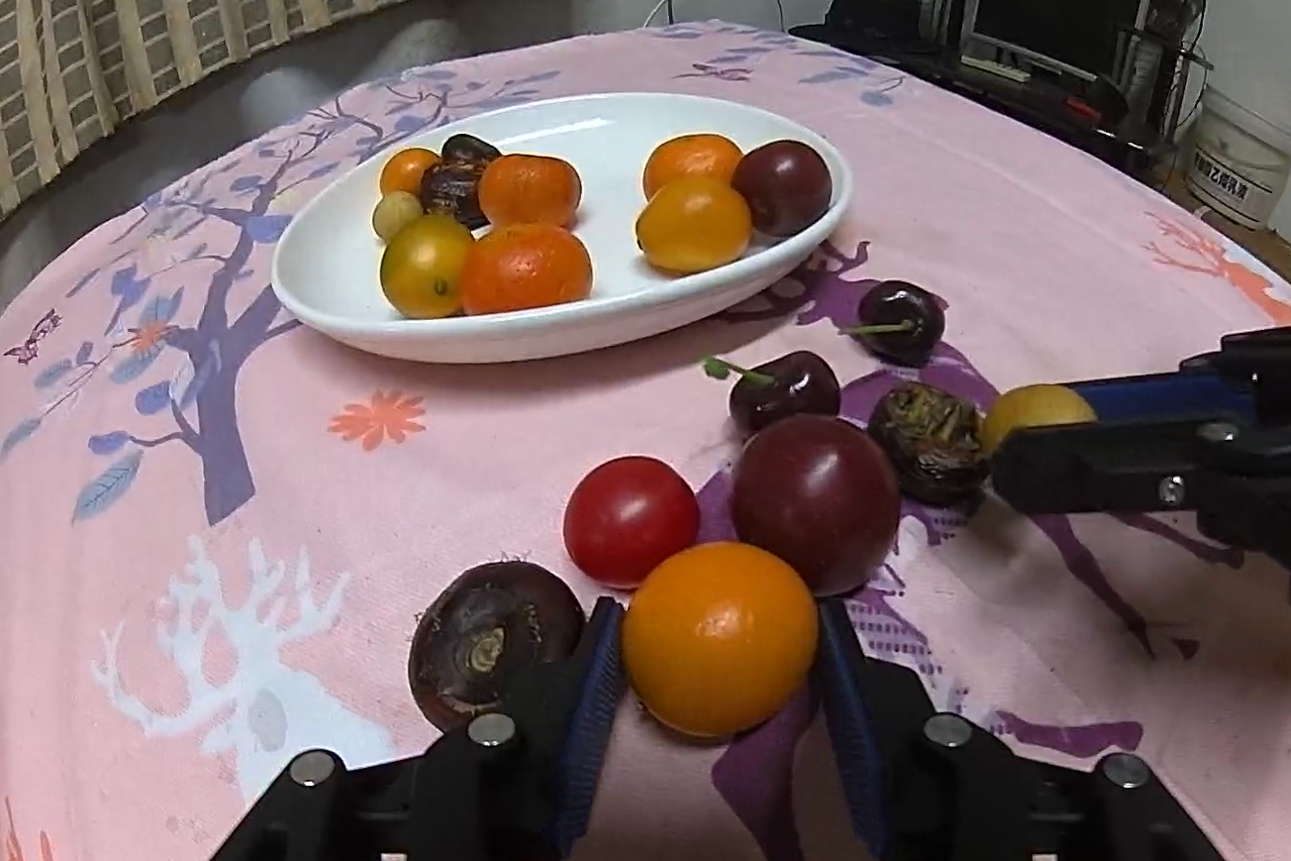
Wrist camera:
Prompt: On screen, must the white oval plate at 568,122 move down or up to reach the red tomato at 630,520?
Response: Down

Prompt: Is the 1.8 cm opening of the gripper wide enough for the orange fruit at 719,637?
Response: No

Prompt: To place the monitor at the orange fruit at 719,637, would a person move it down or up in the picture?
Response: Down

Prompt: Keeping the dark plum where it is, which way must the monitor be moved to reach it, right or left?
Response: Left

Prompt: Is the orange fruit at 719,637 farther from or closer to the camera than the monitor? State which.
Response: Closer

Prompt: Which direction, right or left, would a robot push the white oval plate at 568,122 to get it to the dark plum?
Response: Right

